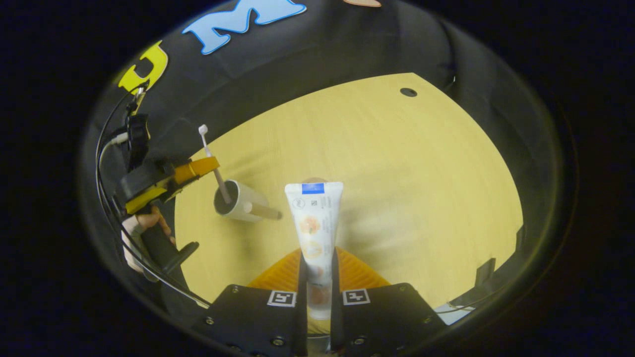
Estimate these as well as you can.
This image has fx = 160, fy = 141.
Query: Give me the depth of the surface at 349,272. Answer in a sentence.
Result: From where the picture was taken, the surface at 349,272 is about 10.0 centimetres away.
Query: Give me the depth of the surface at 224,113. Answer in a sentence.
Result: From where the picture was taken, the surface at 224,113 is about 41.0 centimetres away.
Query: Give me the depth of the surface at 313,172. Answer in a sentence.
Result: From where the picture was taken, the surface at 313,172 is about 35.2 centimetres away.
